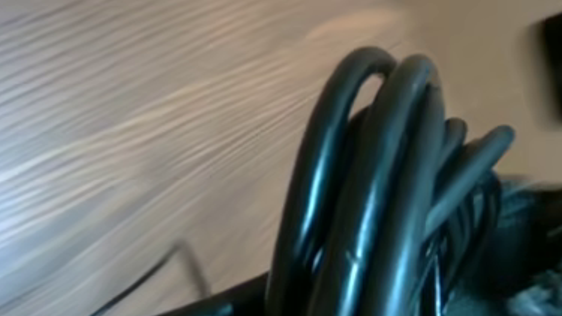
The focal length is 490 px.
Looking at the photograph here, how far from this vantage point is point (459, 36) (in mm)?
776

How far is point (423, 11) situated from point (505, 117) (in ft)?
0.729

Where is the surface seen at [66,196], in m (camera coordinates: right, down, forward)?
(-0.185, 0.034, 0.430)

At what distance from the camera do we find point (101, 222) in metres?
0.442

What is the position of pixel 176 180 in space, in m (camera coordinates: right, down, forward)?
(-0.104, 0.022, 0.493)

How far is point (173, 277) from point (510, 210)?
1.188 feet

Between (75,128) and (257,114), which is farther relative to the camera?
(257,114)

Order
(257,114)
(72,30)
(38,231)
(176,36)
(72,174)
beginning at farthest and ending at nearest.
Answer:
(257,114), (176,36), (72,30), (72,174), (38,231)

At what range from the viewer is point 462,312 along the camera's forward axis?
6.41 inches

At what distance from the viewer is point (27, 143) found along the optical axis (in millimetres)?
422

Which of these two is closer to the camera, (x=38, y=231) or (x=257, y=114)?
(x=38, y=231)

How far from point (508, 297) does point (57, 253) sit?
366 mm

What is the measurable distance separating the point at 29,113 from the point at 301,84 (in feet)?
1.046

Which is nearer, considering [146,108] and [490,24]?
[146,108]

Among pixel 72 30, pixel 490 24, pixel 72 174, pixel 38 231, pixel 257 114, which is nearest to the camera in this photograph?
pixel 38 231

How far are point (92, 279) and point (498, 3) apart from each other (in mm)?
661

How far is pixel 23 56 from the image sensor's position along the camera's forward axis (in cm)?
43.6

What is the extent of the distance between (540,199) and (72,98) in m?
0.404

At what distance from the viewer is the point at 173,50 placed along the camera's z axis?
0.526 metres

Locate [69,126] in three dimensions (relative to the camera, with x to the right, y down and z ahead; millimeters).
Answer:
(-188, -28, 444)

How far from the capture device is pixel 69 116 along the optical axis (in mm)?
446

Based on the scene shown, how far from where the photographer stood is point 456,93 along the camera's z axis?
32.34 inches

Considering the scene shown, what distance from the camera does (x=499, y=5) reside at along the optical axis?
715 millimetres
